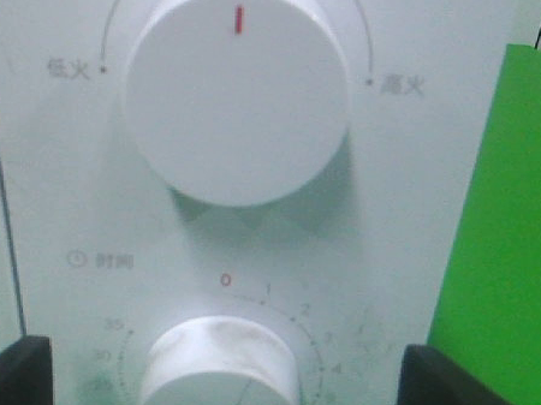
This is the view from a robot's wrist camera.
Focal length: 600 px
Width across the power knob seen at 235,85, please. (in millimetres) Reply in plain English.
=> It measures about 34 mm.
